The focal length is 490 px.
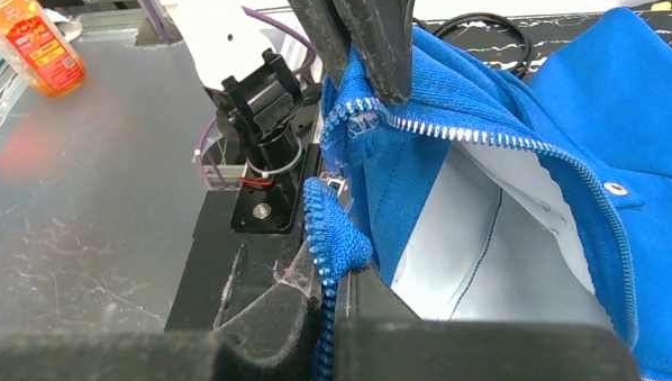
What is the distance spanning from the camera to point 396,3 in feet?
0.42

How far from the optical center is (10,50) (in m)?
0.68

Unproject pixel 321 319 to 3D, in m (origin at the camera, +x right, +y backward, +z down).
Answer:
(-0.002, -0.086, 0.023)

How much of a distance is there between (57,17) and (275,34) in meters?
0.42

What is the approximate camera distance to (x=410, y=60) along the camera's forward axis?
130 millimetres

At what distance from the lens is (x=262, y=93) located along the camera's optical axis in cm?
46.0

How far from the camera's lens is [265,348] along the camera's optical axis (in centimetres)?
4.0

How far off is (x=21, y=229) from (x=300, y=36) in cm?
42.7

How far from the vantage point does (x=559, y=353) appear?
32mm

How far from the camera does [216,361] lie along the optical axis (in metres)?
0.04

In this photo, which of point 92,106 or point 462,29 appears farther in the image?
point 92,106

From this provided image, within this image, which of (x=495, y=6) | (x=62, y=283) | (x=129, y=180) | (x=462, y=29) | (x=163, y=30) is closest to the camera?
(x=62, y=283)

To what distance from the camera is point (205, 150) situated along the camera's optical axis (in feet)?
2.05

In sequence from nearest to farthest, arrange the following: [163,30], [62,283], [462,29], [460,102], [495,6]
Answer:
1. [460,102]
2. [62,283]
3. [462,29]
4. [495,6]
5. [163,30]

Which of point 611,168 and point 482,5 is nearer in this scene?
point 611,168

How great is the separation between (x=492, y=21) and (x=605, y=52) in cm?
23.5

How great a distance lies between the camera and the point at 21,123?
74.2 centimetres

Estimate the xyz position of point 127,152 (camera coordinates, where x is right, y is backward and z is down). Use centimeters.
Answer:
(-27.3, -65.4, -5.0)

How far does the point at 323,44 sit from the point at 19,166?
2.303 feet

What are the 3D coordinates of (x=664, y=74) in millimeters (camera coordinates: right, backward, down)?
(299, -423, -105)

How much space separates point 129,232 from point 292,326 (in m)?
0.55

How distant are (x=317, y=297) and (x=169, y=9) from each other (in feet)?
1.29

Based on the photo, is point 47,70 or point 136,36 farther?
point 136,36
